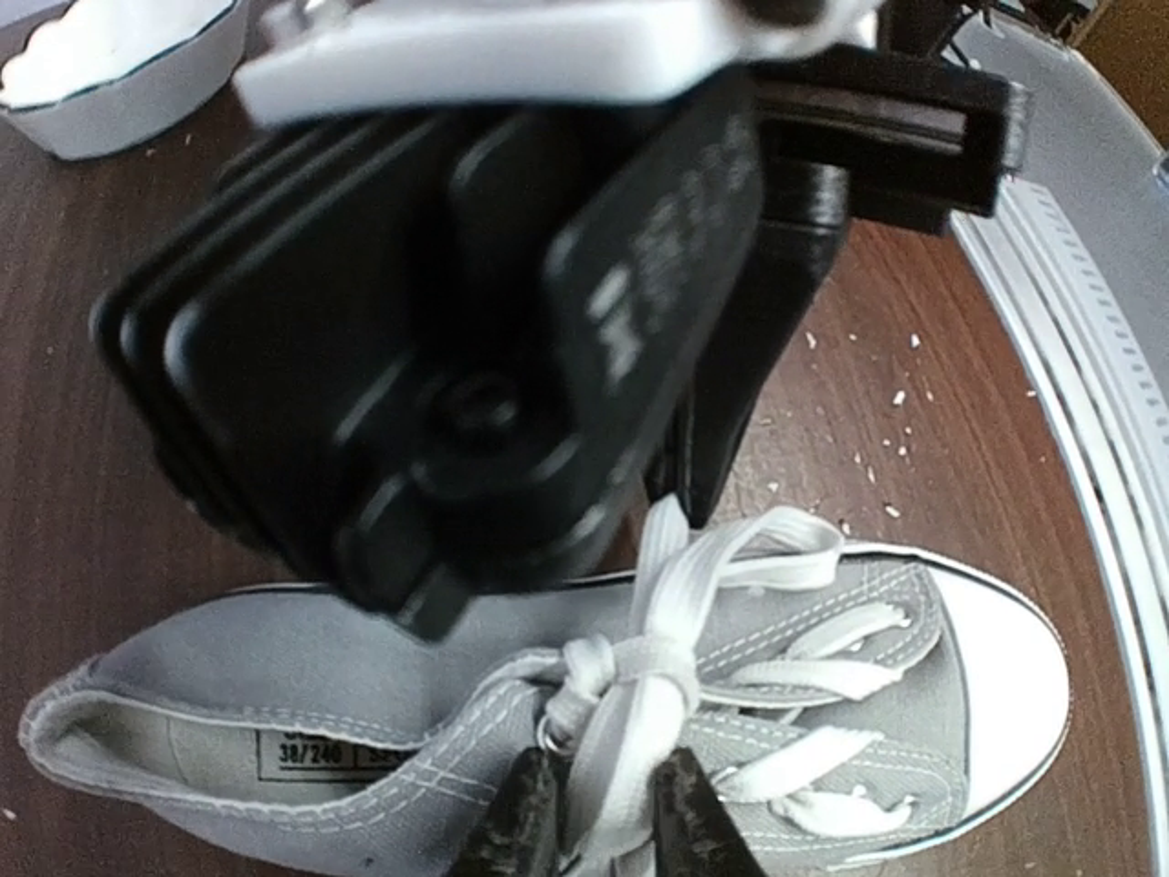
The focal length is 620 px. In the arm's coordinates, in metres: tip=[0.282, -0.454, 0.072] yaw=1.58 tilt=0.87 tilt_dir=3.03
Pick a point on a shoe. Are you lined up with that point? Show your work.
Shoe: pixel (866, 695)
Where the gripper would land, going straight down: (606, 775)
Gap right in the image ≈ 0.058 m
Gap up in the image ≈ 0.012 m
Image right, in the arm's axes = (cos(yaw), sin(yaw)) = (cos(1.58), sin(1.58)) = (-0.009, 1.000)
Image up, in the arm's axes = (-sin(yaw), cos(yaw)) = (-1.000, -0.009)
Move = gap right × image right + gap up × image up = 0.058 × (-0.009, 1.000) + 0.012 × (-1.000, -0.009) = (-0.013, 0.058) m
New position = tip + move = (0.282, -0.454) + (-0.013, 0.058) = (0.269, -0.396) m
Length of the move = √((-0.013)² + 0.058²) = 0.059 m
Lined up (within 0.02 m)? 0.059 ≥ 0.02, so no
